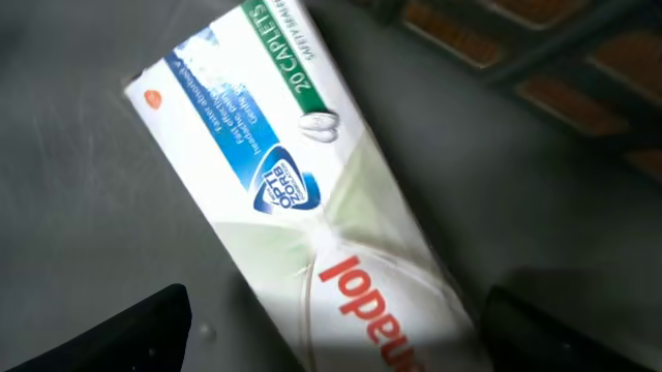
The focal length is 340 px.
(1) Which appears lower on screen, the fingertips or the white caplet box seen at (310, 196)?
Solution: In the shot, the fingertips appear lower than the white caplet box seen at (310, 196).
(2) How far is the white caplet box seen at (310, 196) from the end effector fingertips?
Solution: My estimate: 34 millimetres.
